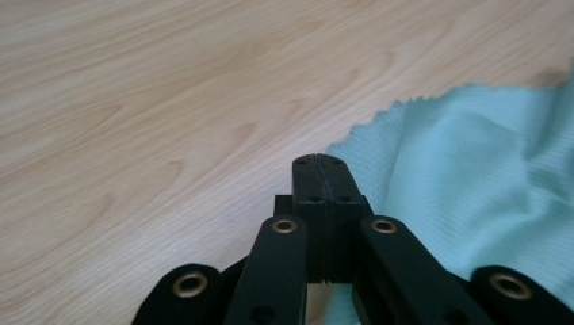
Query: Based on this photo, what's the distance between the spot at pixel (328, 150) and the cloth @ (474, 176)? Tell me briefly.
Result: Around 3 inches, point to point.
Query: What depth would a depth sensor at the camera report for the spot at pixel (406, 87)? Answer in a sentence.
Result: The spot at pixel (406, 87) sits about 8 inches away.
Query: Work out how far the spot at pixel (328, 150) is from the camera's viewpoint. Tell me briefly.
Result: 7 inches or so.
